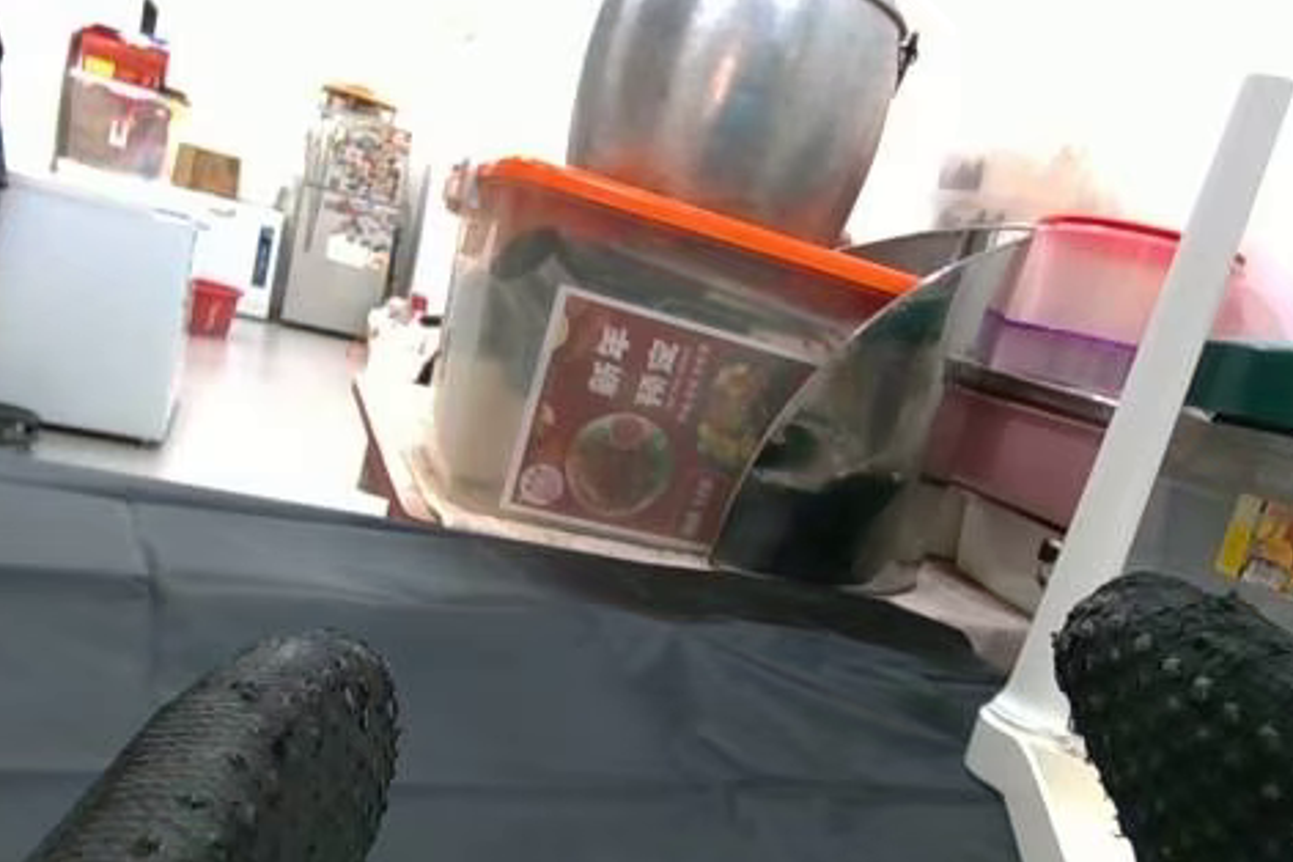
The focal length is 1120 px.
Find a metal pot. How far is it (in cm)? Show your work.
Location: (737, 56)
Edge pixels: (595, 20), (885, 112)
Size in pixels = √((885 − 595)² + (112 − 20)²) = 304 px
True size ≈ 27.4 cm
Distance from the camera = focal length × true size / size in pixels = 1120 × 27.4 / 304 = 100.9 cm
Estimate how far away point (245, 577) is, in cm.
63.7
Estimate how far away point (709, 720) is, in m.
0.610
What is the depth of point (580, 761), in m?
0.524
